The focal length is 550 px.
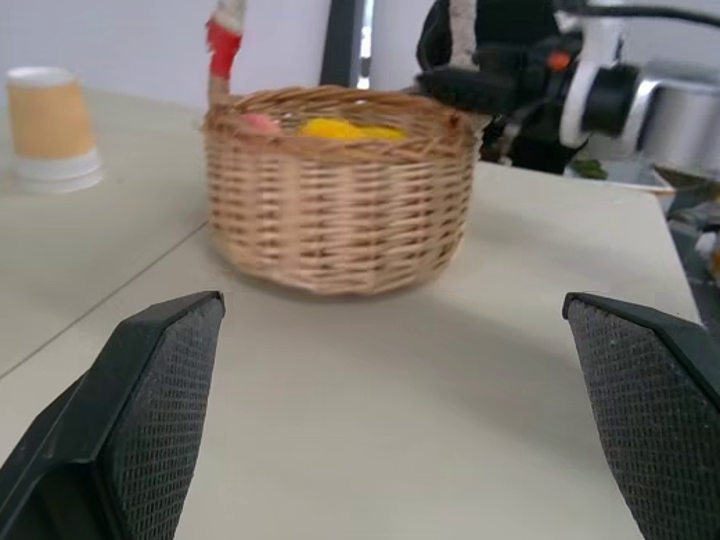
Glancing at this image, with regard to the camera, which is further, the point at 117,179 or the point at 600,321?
the point at 117,179

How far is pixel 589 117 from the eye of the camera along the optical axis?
0.33 metres

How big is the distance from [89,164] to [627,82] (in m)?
0.45

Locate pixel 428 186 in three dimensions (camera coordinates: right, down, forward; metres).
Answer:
(0.043, -0.053, 0.347)

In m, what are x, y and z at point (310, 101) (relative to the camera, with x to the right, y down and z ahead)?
(-0.043, -0.147, 0.477)

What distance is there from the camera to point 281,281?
1.164ft

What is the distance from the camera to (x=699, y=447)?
6.7 centimetres

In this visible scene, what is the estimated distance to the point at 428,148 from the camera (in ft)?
1.12

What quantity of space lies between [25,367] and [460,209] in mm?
288

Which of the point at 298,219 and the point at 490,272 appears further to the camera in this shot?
the point at 490,272

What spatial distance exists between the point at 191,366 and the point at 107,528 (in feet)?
0.09

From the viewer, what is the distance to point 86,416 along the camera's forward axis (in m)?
0.06

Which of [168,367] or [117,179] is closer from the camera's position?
[168,367]

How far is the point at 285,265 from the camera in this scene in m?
0.35

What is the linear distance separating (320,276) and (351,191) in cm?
5.8

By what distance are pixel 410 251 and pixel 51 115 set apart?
0.34 meters

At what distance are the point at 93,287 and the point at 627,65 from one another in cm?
36.7

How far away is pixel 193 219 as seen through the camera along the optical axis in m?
0.46

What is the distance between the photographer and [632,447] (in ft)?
0.27

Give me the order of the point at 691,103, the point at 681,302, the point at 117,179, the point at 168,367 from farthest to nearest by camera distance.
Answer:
the point at 117,179
the point at 681,302
the point at 691,103
the point at 168,367

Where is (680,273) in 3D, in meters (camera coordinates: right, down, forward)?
(0.269, 0.003, 0.461)

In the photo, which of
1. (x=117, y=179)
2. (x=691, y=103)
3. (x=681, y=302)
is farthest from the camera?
(x=117, y=179)

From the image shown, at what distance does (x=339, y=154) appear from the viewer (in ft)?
1.05
